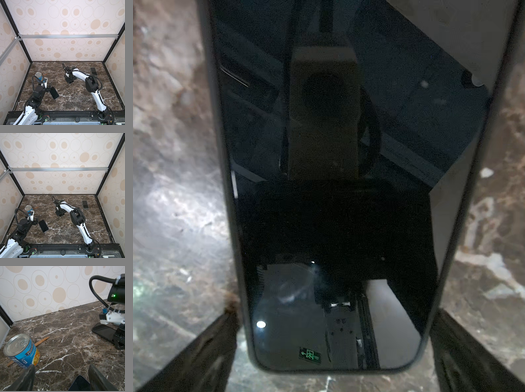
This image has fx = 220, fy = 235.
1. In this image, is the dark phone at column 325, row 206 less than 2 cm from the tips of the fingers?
No
